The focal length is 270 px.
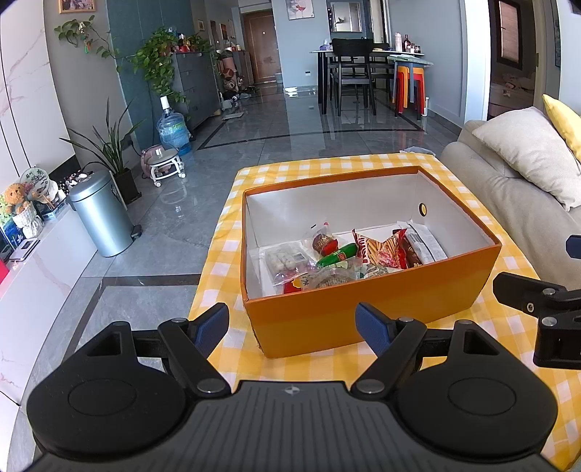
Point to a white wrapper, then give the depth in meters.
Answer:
(424, 241), 0.380 meters

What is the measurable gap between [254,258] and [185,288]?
2.296 ft

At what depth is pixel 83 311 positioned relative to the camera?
90.0 cm

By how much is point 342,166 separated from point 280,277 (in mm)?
425

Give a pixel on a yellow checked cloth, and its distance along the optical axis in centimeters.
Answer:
(291, 367), 29.2 centimeters

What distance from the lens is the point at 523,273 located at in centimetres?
33.4

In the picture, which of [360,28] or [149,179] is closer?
[149,179]

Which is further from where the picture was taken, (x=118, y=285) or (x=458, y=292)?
(x=118, y=285)

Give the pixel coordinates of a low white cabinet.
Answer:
(36,291)

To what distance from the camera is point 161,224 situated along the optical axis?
1351 millimetres

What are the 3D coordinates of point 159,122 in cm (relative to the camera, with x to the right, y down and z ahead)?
(-117.0, -106.0, 201.6)

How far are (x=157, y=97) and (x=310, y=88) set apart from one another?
9.352ft

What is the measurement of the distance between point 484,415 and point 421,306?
0.865ft

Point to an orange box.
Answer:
(326, 321)

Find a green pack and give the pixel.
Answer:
[337, 255]

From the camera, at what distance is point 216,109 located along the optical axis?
10.621ft

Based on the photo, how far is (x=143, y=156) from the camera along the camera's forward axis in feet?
5.772

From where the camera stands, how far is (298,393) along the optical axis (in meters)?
0.054

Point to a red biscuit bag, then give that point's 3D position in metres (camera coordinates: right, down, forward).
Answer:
[381,249], at (0.120, 0.009, 0.353)

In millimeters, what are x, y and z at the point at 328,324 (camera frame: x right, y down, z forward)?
(38, 83, 267)

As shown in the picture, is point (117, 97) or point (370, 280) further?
point (117, 97)

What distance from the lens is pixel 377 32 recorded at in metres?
3.357

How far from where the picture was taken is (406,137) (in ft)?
6.675
